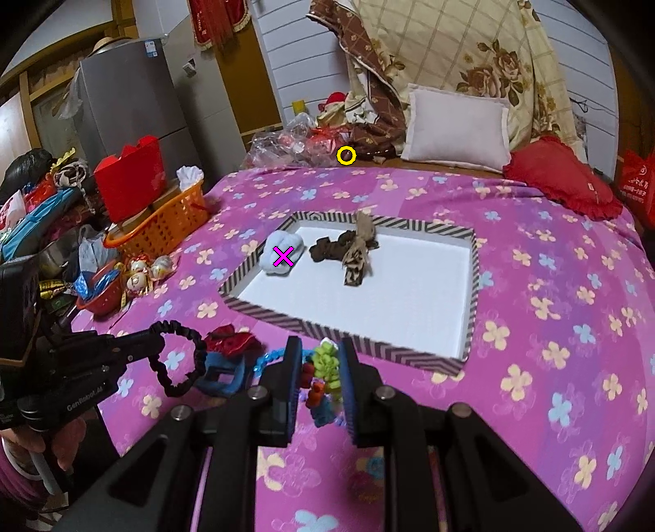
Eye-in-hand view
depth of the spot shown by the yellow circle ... 34.3 inches
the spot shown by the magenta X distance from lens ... 15.0 inches
